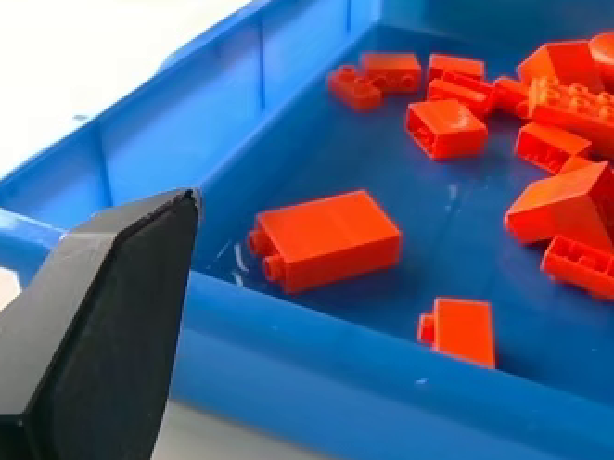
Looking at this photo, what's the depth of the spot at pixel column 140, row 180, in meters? 0.248 m
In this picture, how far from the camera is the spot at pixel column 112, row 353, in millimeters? 74 mm
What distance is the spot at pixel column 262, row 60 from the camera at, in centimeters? 32.3 cm
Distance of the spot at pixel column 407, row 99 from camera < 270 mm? nope
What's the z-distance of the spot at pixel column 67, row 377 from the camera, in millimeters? 65 mm
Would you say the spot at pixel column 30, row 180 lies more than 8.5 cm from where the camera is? yep
